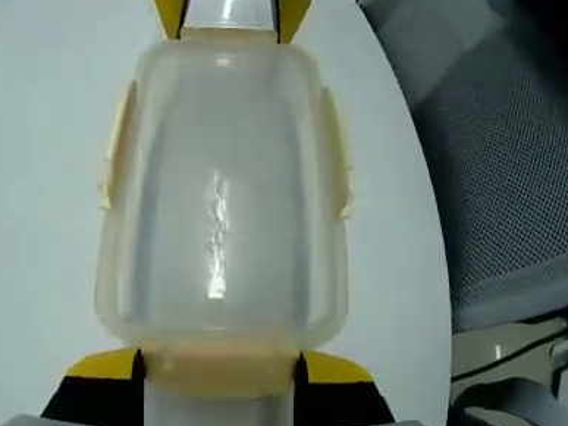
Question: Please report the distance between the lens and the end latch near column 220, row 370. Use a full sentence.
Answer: From the viewpoint of this photo, the end latch near column 220, row 370 is 0.107 metres away.

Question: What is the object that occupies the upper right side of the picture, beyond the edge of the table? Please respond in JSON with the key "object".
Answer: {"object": "grey mesh chair"}

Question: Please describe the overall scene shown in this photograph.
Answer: A translucent plastic container with flaps along its edges rests on a white table. Black and yellow gripper parts are visible at the top and bottom of the view, close to the ends of the container. A grey mesh chair stands beside the table on the right, with part of the floor and a dark cable visible below it.

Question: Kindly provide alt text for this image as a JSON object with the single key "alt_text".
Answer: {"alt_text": "View from a gripper-mounted camera of a translucent plastic container on a white table, with a grey mesh chair to the right."}

